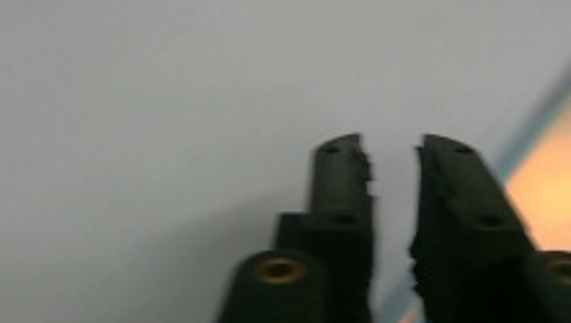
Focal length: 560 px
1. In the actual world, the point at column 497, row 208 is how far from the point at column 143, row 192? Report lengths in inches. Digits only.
3.8
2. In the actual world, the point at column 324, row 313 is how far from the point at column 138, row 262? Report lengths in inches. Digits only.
3.2
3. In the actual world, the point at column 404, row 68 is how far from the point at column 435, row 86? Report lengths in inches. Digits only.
0.4
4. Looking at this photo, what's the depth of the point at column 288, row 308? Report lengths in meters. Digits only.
0.067
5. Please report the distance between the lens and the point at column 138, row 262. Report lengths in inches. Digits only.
5.5
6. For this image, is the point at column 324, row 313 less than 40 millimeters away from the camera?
No.
